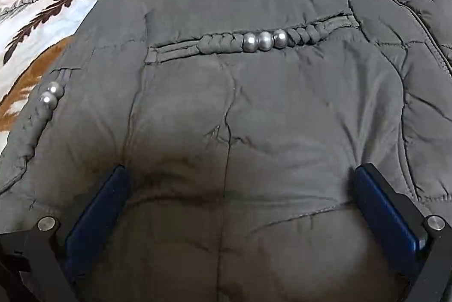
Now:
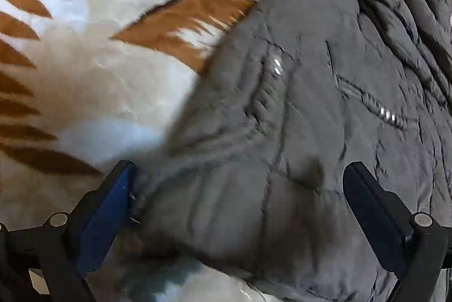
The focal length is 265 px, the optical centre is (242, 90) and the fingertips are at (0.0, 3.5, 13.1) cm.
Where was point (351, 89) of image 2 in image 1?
[179, 48]
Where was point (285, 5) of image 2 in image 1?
[93, 15]
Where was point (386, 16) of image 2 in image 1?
out of view
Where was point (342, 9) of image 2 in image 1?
out of view
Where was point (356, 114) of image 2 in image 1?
[186, 76]
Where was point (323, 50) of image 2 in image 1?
[133, 31]
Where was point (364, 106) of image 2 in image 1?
[205, 55]
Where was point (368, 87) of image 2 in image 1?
[211, 26]
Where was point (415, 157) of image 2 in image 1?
[346, 76]
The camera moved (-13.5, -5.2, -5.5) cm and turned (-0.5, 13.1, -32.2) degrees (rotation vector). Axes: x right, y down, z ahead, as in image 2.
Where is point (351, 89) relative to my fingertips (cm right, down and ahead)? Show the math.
Match in image 1: (179, 48)
Lens distortion: small
Corrected for the turn = (179, 48) rotated by (0.5, -13.1, 32.2) degrees = (150, -4)
Parallax in x = 150 - 351 = -201 px
Pixels from centre = 150 - 242 = -92 px
Depth = (focal length × move right - pixels from centre × move ahead) / parallax = (265 × (-13.5) - (-92) × (-5.5)) / (-201) = (-3577.5 - 506) / (-201) = -4083.5 / (-201) = 20.3 cm
Right of the camera ≈ 8.9 cm
Down from the camera ≈ -0.1 cm
Offset = (right, down, depth) - fingertips = (8.9, -0.1, 20.3) - (0.0, 3.5, 13.1) = (8.9, -3.6, 7.2) cm
Between the fingers? no
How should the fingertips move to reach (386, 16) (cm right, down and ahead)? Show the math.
Match in image 1: out of view, so can't triangulate
Depth by eye ≈ 28.6 cm
Right of the camera ≈ 18.0 cm
Down from the camera ≈ -9.2 cm
Offset = (right, down, depth) - fingertips = (18.0, -9.2, 28.6) - (0.0, 3.5, 13.1) = (18.0, -12.7, 15.5) cm
Between the fingers? no
